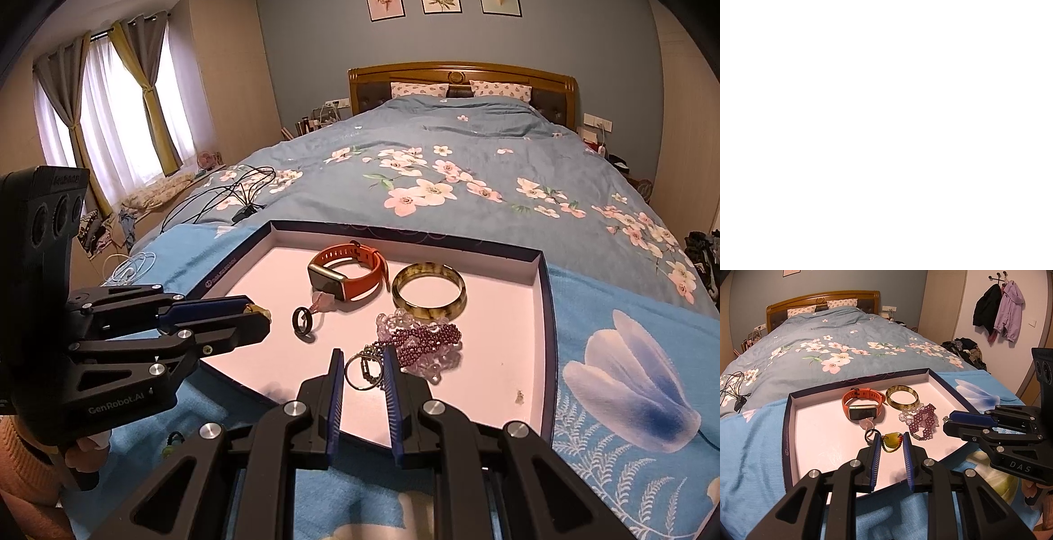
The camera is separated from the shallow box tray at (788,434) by 0.15 m.
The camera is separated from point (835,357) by 0.48 m.
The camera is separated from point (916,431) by 0.20 m.
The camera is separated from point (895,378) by 0.28 m.
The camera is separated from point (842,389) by 0.24 m.
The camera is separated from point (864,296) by 1.57 m.
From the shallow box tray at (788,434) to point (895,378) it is 0.22 m.
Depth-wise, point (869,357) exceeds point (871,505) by 0.42 m.
